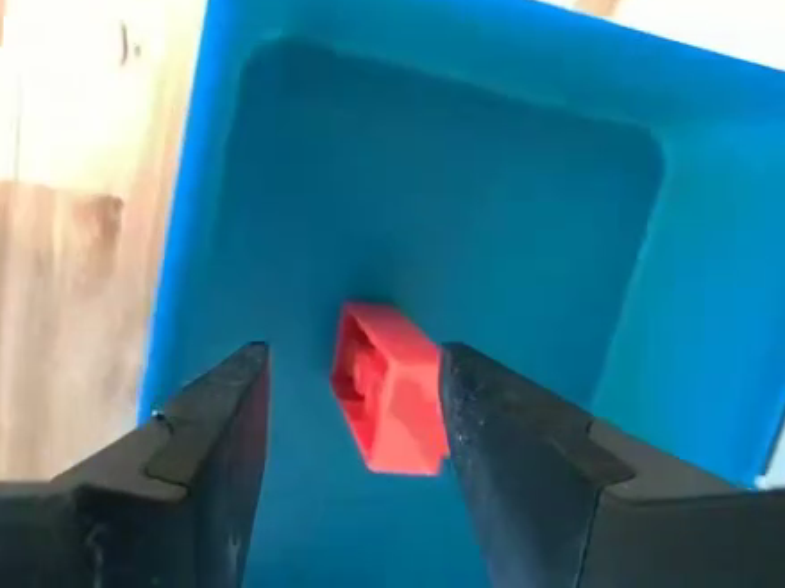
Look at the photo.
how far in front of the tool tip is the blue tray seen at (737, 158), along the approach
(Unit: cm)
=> Approx. 10.0 cm
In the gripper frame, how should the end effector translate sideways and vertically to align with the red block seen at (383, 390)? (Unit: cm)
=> 0.8 cm right; 2.3 cm down
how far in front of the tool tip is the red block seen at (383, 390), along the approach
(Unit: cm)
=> Approx. 3.2 cm
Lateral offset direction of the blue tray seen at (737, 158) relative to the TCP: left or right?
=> Right
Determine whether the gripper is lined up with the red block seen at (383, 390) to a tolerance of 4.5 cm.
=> Yep
